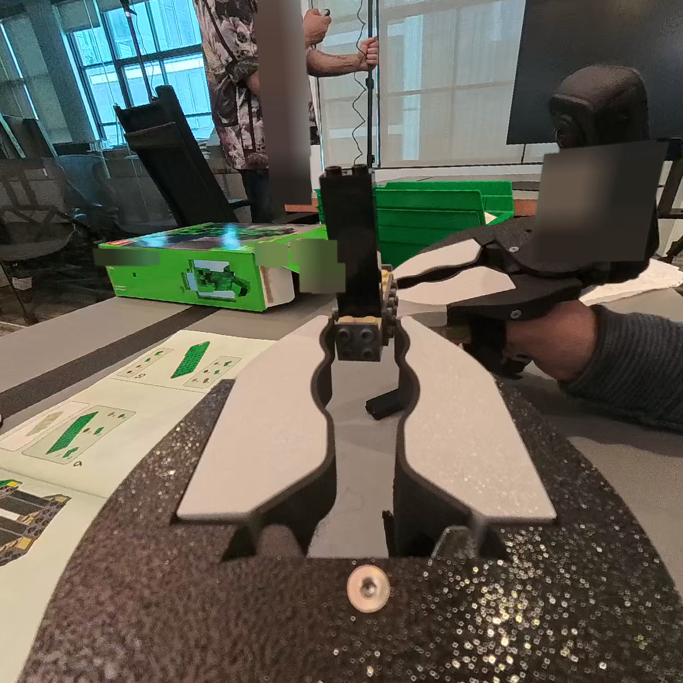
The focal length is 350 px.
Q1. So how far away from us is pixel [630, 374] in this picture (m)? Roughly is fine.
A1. approx. 0.21 metres

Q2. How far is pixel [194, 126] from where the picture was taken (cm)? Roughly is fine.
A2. approx. 443 centimetres

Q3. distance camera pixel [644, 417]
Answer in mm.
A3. approx. 223 millimetres

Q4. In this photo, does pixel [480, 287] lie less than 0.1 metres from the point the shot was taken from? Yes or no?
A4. no

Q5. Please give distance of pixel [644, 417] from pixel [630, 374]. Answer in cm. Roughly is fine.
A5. approx. 4 centimetres

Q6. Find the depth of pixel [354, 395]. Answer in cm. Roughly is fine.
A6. approx. 28 centimetres

